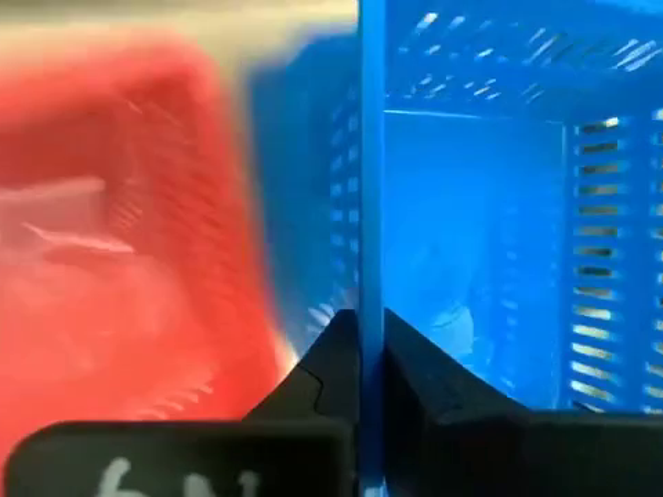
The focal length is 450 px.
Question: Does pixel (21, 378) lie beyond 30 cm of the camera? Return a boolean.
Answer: false

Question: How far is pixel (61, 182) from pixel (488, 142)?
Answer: 17.8 cm

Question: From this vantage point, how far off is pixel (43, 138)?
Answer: 15.1 cm

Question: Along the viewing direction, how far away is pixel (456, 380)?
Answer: 6.9 cm

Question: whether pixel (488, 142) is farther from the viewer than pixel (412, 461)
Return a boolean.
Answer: true

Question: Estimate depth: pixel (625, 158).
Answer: 19.4 cm

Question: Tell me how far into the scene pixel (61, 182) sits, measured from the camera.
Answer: 16.1 cm

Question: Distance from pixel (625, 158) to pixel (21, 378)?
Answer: 26.9 cm

